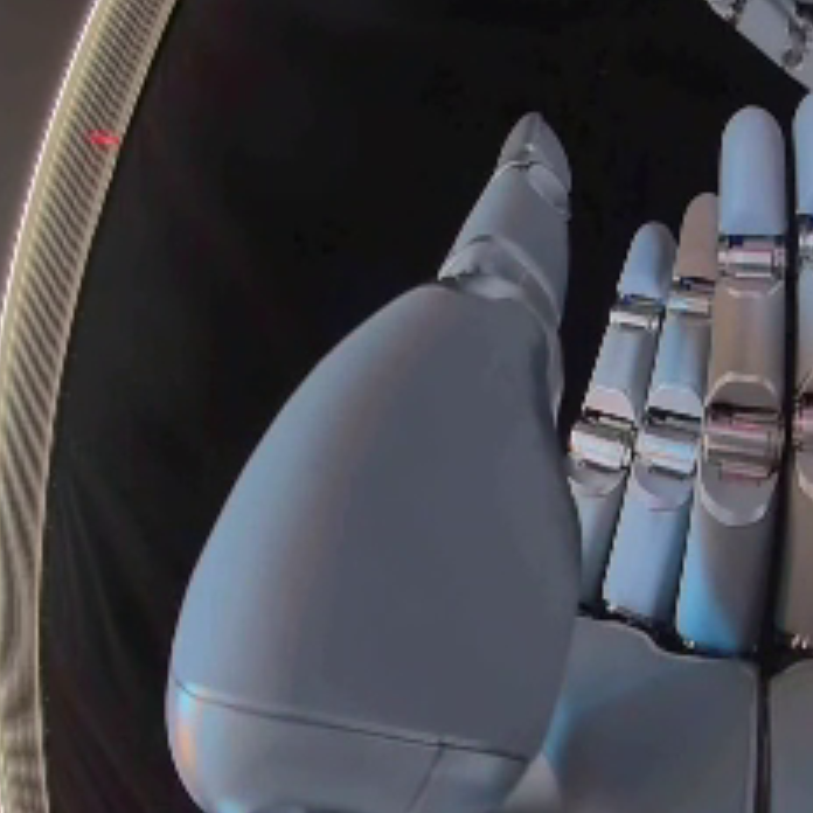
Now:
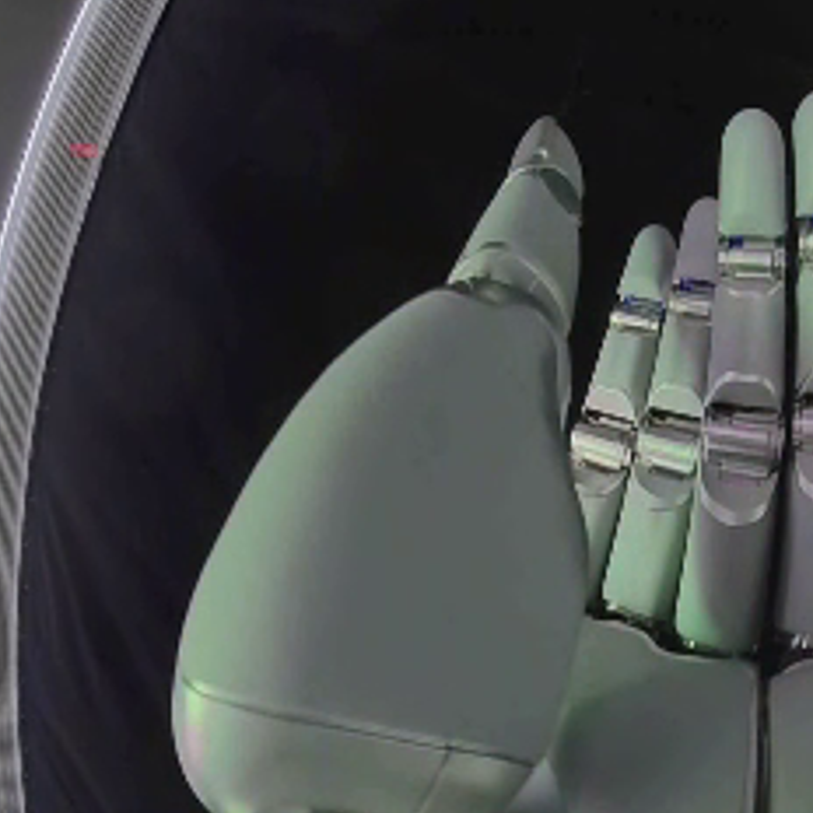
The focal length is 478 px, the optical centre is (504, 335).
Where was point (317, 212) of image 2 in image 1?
[337, 194]
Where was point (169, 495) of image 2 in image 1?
[193, 477]
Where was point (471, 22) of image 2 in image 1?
[488, 5]
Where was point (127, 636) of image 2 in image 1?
[151, 617]
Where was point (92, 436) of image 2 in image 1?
[114, 421]
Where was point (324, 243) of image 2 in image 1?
[345, 225]
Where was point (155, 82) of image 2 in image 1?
[170, 70]
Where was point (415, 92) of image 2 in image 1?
[433, 75]
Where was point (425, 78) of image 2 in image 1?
[443, 61]
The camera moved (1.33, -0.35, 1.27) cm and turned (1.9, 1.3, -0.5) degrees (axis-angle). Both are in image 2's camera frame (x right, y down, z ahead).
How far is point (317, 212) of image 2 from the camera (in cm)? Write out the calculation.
In image 1: (337, 194)
Lens distortion: too large to triangulate
Depth ≈ 71.3 cm
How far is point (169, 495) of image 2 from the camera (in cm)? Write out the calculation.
In image 1: (193, 477)
Lens distortion: too large to triangulate
Depth ≈ 71.5 cm
